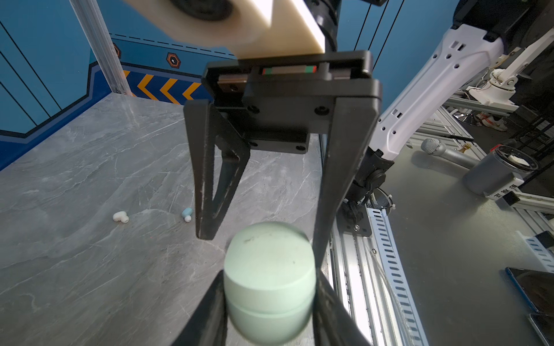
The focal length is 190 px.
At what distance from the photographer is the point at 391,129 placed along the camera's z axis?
0.34m

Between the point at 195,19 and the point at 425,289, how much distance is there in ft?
1.63

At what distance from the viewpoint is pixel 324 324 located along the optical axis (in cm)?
7.0

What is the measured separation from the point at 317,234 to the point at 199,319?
57mm

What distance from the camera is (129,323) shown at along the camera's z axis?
0.912 ft

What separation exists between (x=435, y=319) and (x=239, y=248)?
1.411 ft

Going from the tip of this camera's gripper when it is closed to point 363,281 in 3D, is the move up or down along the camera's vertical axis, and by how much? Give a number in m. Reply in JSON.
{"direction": "down", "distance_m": 0.141}

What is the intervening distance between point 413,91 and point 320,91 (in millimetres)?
311

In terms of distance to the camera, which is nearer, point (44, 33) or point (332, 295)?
point (332, 295)

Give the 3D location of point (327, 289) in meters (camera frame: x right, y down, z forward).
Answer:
(0.023, 0.045, 0.077)

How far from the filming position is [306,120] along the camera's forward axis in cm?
11.6

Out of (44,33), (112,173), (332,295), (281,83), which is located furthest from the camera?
(44,33)

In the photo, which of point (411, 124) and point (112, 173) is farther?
point (112, 173)

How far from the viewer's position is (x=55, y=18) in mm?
494

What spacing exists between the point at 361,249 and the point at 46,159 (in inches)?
28.45

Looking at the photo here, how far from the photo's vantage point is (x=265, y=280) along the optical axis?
0.247 ft

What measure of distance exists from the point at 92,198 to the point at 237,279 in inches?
18.64

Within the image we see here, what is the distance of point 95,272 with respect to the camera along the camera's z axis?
31.3cm

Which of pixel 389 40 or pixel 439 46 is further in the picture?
pixel 389 40

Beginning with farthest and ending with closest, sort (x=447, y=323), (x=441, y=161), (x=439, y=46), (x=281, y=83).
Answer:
(x=441, y=161) > (x=447, y=323) > (x=439, y=46) > (x=281, y=83)

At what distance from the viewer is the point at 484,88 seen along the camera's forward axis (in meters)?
0.90

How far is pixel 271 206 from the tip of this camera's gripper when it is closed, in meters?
0.34

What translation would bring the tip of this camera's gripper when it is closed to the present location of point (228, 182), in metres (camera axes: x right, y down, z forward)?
(-0.030, -0.042, 0.048)

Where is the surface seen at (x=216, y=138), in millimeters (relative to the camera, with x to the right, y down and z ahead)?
(-35, -19, 127)

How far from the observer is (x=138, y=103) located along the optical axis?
0.63 m

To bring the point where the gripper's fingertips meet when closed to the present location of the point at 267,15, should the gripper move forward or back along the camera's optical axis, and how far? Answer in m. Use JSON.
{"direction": "back", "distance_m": 0.036}

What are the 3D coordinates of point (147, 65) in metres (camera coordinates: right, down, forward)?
(-0.408, -0.323, 0.647)
